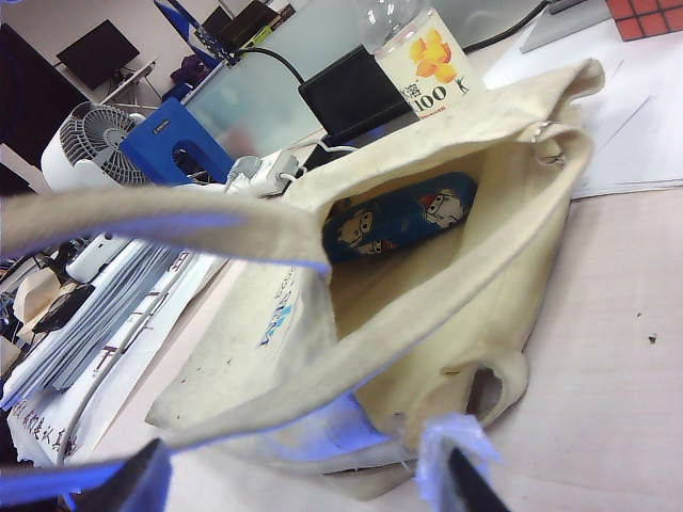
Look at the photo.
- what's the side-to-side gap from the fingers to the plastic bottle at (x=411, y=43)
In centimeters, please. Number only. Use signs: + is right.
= 5.3
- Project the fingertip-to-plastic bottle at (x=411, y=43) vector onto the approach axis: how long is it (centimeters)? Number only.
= 37.0
